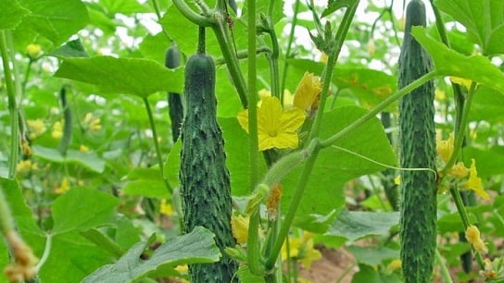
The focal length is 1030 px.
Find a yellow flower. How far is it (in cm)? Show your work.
Pixel: (275, 125)
Edge pixels: (238, 113), (296, 132)
Apparent span = √((296 - 238)² + (132 - 113)²) = 61 px
Actual span ≈ 5.3 cm
Distance = focal length × actual span / apparent span = 1030 × 5.3 / 61 = 89.5 cm
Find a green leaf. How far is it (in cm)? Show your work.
Pixel: (122, 75)
Edge pixels: (58, 68), (183, 81)
Apparent span = √((183 - 58)² + (81 - 68)²) = 126 px
Actual span ≈ 14.1 cm
Distance = focal length × actual span / apparent span = 1030 × 14.1 / 126 = 115.3 cm
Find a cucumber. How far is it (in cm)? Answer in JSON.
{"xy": [417, 160], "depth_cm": 102.6}
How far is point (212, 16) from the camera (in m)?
0.861
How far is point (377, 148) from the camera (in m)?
1.043
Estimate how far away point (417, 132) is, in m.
1.021
